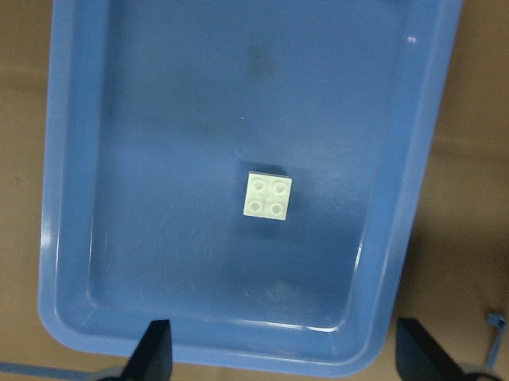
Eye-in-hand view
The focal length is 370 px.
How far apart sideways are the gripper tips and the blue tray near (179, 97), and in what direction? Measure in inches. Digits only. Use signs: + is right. -2.8
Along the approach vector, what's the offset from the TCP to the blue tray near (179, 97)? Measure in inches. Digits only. 5.3
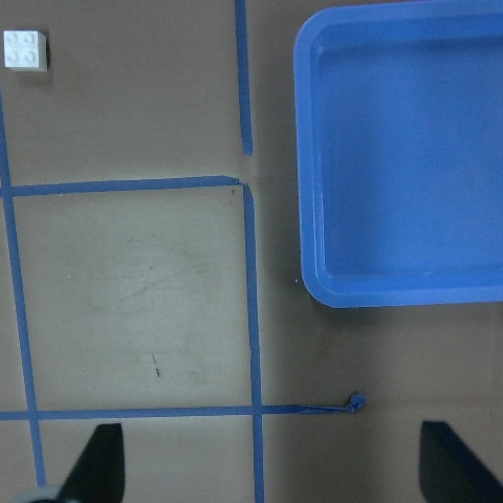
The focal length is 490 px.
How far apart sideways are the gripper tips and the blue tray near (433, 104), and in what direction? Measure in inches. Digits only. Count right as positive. +6.6
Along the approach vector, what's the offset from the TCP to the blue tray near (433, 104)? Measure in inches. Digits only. 12.4
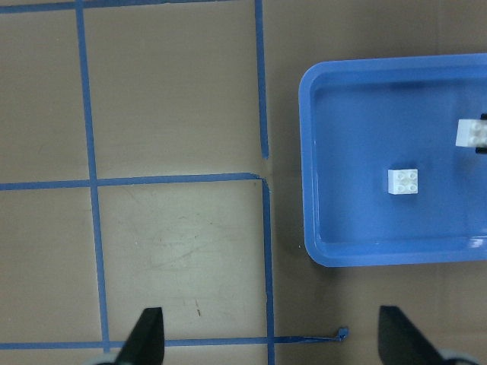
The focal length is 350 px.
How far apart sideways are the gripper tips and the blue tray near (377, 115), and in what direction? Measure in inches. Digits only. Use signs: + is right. +6.4
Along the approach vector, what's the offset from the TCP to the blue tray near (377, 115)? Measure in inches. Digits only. 13.1
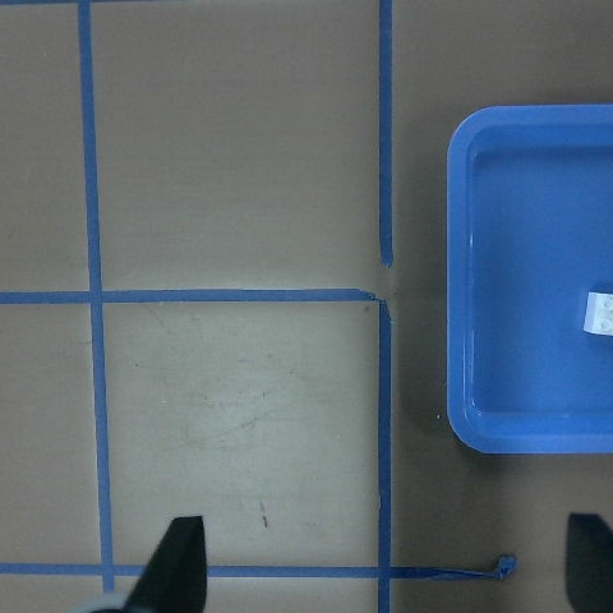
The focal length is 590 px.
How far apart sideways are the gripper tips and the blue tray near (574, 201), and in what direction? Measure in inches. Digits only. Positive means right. +6.7
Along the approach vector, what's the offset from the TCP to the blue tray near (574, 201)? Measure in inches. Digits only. 13.0
